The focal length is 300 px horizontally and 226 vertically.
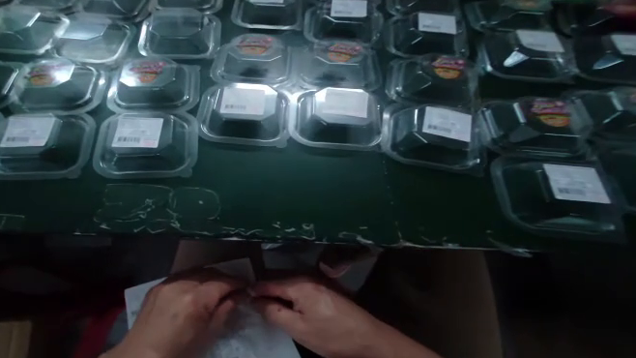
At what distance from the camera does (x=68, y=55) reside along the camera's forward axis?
0.260 m

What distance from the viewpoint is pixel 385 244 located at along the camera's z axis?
258 millimetres

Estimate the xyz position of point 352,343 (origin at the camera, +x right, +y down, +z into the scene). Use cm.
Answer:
(2.1, 15.8, 24.5)

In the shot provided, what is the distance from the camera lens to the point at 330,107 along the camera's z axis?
267 mm

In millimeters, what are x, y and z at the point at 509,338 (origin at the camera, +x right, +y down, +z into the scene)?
(480, 558, 1008)

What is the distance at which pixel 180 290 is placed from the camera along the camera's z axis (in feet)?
0.748

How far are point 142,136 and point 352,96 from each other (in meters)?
0.187

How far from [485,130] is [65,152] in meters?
0.382

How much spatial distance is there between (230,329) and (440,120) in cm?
32.0

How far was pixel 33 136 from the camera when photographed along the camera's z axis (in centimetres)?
19.2

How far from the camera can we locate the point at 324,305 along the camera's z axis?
25.6 cm

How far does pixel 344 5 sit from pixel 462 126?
21.6 centimetres

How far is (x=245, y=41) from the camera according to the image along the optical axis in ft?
0.928

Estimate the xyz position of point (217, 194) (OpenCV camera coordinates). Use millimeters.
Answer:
(-83, 17, 237)

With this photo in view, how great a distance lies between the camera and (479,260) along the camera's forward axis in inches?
17.72

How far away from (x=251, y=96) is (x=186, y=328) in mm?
250

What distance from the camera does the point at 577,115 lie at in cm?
36.3

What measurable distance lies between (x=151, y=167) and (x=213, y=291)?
5.70 inches
